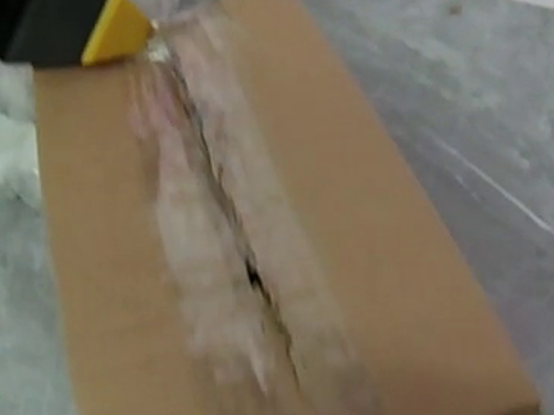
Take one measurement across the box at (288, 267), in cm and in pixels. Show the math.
Physical size ≈ 13.5 cm
Endpoints: (68, 357), (433, 209)
Apparent size = √((433 - 68)² + (357 - 209)²) = 394 px
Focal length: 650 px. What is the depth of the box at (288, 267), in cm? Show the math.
Distance = focal length × physical size / apparent size = 650 × 13.5 / 394 = 22.3 cm
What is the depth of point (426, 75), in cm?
51.1
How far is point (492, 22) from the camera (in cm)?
56.2
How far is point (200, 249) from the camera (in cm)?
21.4
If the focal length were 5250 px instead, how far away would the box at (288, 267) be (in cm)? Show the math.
Distance = focal length × physical size / apparent size = 5250 × 13.5 / 394 = 179.9 cm
